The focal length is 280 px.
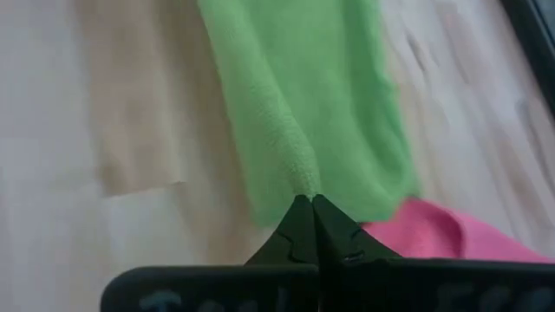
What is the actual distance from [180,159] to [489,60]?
0.305m

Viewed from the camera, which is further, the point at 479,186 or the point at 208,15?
the point at 479,186

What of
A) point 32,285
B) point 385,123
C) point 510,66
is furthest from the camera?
point 510,66

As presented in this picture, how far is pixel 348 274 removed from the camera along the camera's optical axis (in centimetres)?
6.1

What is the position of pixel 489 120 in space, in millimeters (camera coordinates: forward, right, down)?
(256, 194, -35)

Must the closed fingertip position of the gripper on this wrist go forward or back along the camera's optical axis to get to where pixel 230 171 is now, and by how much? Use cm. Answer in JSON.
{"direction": "forward", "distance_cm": 6.7}

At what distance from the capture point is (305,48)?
0.686ft

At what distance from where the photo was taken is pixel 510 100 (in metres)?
0.270

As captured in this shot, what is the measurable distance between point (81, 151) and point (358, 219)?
0.558 ft

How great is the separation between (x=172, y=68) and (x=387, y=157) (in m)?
0.160

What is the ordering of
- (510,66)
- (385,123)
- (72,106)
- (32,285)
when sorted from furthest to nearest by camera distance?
1. (510,66)
2. (385,123)
3. (72,106)
4. (32,285)

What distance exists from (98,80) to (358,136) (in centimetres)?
17.2

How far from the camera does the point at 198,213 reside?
16.4 centimetres

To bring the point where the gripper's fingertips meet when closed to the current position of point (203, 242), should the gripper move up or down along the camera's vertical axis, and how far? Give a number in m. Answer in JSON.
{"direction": "down", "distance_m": 0.030}

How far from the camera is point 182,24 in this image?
0.189 meters

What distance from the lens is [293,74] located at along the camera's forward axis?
200 millimetres

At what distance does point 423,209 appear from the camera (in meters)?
0.200

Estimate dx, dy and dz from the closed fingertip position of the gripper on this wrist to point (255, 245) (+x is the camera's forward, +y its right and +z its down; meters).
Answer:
(0.061, -0.025, 0.035)

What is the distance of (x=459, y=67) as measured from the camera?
0.855ft

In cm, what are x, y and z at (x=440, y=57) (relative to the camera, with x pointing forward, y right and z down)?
(25.6, 14.9, -9.2)

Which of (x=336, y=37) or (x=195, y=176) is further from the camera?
(x=336, y=37)

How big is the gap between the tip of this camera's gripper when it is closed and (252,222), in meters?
0.072

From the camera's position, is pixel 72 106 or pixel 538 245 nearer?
pixel 72 106

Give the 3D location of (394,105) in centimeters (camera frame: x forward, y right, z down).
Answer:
(21.4, 8.8, -4.0)

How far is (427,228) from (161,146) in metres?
0.185

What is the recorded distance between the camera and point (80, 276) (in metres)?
0.141

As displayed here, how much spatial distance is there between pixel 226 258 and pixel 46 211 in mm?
97
